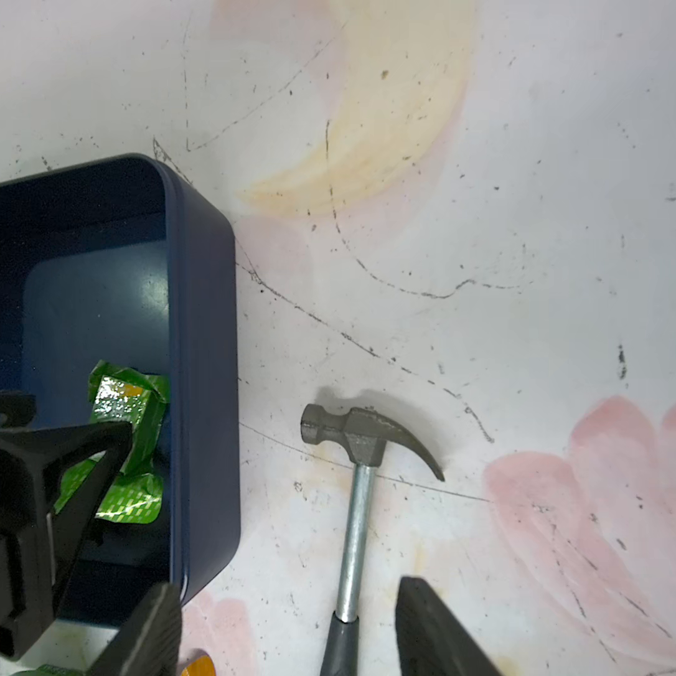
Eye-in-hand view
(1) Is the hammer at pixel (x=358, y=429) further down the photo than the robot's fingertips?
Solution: no
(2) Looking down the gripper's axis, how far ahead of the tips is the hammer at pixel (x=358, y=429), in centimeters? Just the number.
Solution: 9.4
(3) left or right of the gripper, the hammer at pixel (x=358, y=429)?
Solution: right
